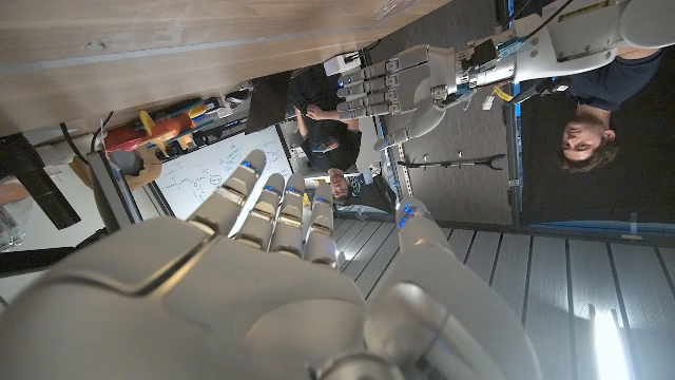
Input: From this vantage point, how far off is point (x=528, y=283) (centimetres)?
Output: 153.4 centimetres
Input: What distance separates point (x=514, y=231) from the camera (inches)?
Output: 75.4 inches
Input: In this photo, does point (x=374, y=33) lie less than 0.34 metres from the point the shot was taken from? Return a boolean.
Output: False
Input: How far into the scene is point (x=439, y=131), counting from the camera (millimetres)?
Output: 1893 millimetres
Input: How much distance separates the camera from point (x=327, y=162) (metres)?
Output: 1.995 metres
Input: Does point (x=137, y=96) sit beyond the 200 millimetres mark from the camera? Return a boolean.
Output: True
